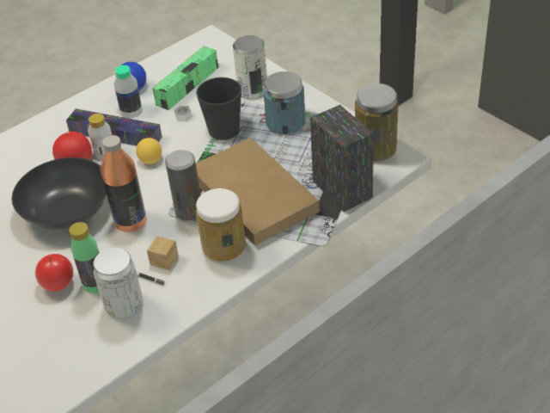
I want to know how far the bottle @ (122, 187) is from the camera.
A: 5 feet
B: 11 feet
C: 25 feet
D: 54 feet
A
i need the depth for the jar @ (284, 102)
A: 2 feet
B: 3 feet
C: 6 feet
C
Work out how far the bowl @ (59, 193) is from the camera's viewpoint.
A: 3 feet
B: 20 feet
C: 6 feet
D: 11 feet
C
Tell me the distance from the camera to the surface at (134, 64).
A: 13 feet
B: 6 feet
B
